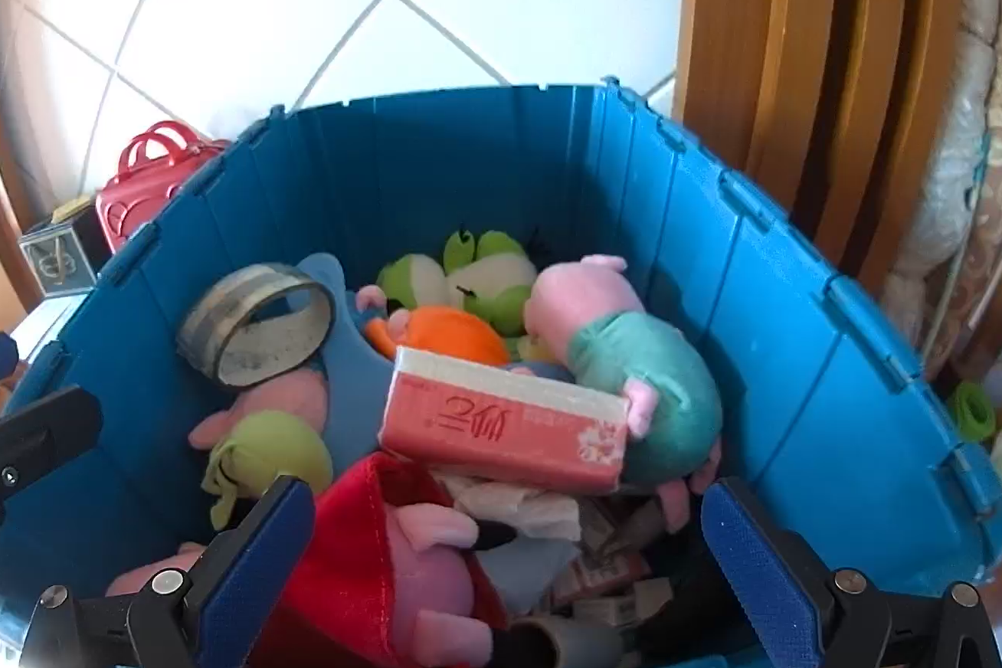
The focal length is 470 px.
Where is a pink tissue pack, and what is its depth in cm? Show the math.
Pixel: (473, 419)
Edges: (387, 399), (624, 452)
Size in pixels = √((624 - 387)² + (452 - 399)²) = 243 px
Actual size ≈ 10.9 cm
Depth = focal length × actual size / size in pixels = 470 × 10.9 / 243 = 21.1 cm
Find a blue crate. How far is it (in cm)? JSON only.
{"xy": [839, 436], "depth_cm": 16.1}
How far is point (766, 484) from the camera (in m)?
0.21
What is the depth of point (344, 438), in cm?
27.1
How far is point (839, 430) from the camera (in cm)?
16.1
